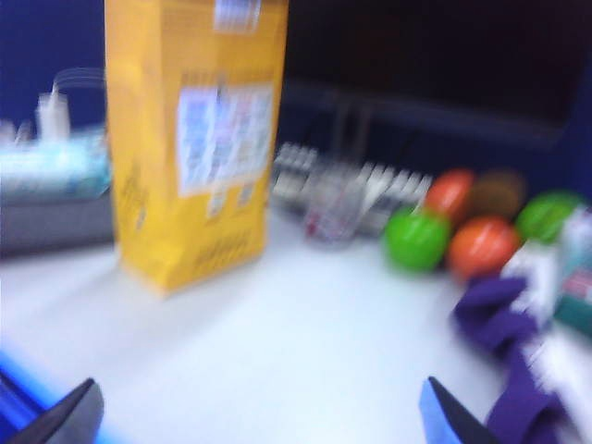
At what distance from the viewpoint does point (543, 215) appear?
49.1 cm

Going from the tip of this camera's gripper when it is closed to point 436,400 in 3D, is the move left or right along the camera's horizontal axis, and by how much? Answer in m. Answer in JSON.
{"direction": "right", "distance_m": 0.036}

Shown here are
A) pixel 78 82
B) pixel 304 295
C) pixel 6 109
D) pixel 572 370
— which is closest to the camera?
pixel 572 370

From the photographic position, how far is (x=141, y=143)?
1.306 feet

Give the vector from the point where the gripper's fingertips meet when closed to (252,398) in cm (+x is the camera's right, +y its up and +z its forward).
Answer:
(-3.0, -10.4, 23.9)

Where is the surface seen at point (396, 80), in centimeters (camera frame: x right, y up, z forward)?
(13.1, 19.4, 58.2)

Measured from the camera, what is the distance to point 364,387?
0.358 meters

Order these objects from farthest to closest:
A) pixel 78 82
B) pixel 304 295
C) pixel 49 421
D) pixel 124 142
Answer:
1. pixel 78 82
2. pixel 304 295
3. pixel 124 142
4. pixel 49 421

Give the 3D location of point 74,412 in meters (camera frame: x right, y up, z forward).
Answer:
(-0.044, -0.038, 0.083)

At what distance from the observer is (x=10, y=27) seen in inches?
28.47

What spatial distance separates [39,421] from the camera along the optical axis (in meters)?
0.080

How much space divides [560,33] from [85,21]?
82.2 centimetres

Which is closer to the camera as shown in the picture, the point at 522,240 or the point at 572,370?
the point at 572,370

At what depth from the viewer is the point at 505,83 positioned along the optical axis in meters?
0.520

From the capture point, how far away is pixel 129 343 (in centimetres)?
37.7

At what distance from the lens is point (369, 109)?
0.614 metres

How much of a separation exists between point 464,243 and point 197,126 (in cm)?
33.4

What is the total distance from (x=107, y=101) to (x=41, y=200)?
0.239 m

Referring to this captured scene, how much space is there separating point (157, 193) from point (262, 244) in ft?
0.557

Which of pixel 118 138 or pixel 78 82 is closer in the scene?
pixel 118 138

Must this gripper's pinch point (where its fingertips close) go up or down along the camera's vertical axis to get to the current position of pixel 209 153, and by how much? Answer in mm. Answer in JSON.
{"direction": "up", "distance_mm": 103}

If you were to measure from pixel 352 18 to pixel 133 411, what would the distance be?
0.536m

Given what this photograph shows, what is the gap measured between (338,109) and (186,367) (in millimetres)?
524

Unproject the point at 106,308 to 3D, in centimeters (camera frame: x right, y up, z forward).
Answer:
(-19.3, -8.7, 41.8)

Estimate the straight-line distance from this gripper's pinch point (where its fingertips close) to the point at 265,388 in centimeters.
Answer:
27.1

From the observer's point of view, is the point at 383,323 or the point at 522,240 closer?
the point at 383,323

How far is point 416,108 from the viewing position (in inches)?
22.86
